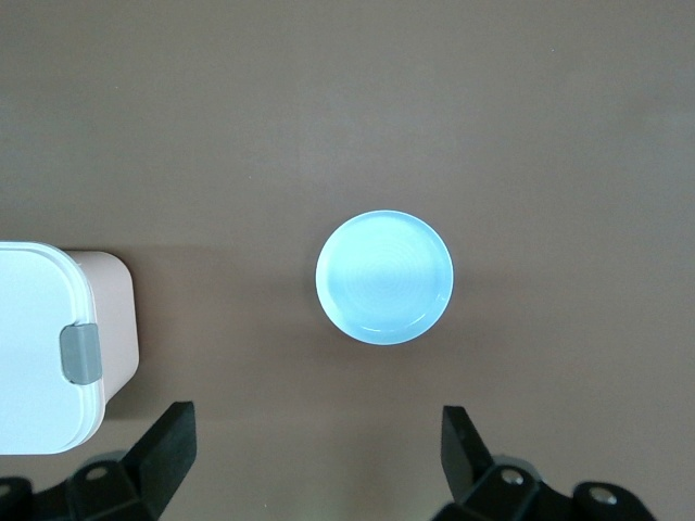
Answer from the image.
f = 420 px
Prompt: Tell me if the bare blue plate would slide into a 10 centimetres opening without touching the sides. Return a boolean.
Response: False

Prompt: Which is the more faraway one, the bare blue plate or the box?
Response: The bare blue plate

